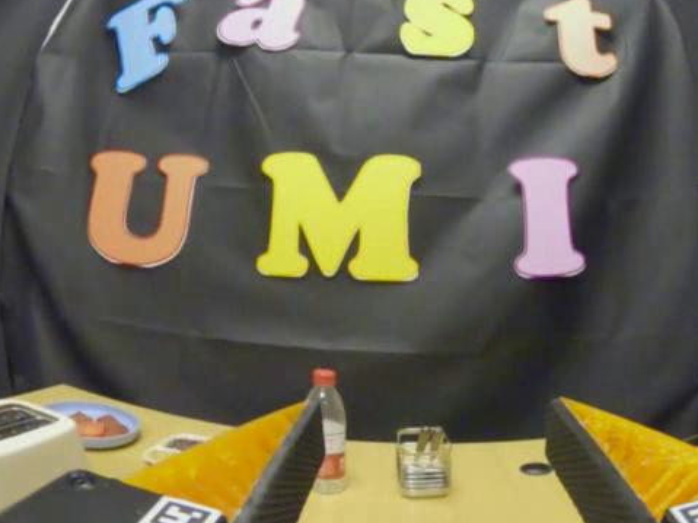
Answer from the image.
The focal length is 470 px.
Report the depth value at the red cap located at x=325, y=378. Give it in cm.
64.1 cm
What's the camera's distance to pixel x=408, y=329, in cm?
99.0 cm
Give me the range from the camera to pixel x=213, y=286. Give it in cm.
102.3 cm
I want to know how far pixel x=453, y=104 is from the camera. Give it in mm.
1025 mm
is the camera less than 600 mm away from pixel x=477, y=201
No
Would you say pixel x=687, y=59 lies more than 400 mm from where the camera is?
Yes
